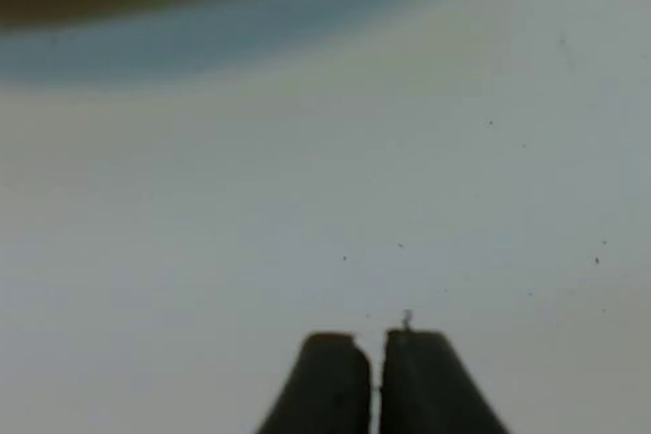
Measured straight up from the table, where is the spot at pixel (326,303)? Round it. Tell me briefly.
Its height is 0.00m.
